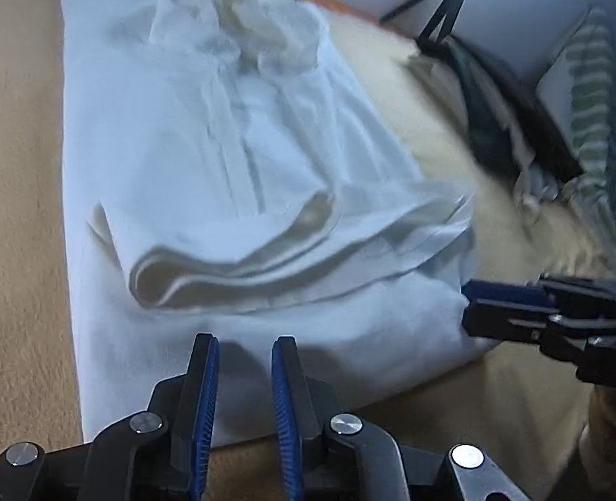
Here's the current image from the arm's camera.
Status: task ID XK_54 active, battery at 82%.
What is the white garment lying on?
A tan, cloth-like surface
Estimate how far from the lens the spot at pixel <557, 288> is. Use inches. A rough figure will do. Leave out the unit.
8
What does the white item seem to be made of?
Soft woven fabric
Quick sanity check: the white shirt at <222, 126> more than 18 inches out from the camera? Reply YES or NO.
NO
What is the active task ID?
The active task ID is XK_54.
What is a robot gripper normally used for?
It is used to grasp and move objects.
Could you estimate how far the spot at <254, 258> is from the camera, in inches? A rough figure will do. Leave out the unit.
6
